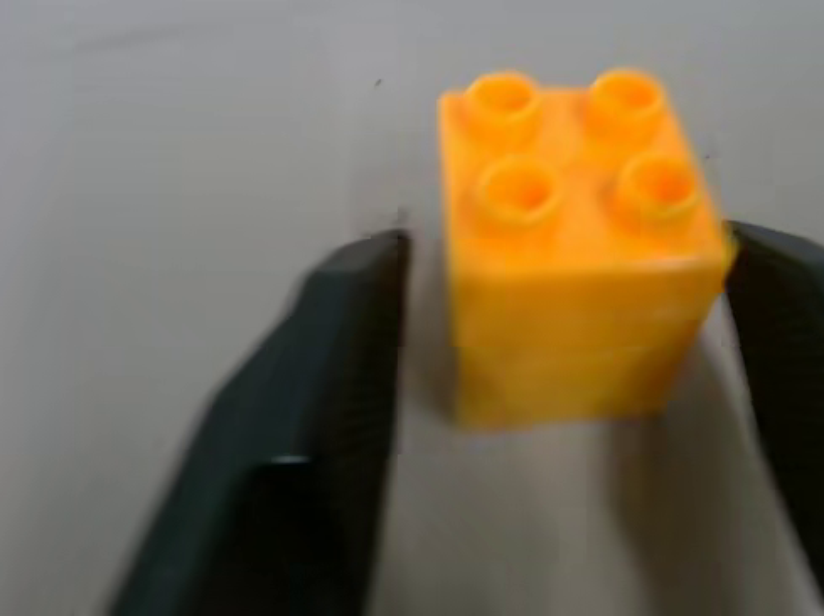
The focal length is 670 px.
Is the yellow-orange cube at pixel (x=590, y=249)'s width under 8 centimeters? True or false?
true
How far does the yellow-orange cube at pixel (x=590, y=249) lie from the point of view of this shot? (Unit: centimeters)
7.5 centimeters
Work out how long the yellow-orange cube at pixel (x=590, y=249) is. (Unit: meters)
0.048 meters
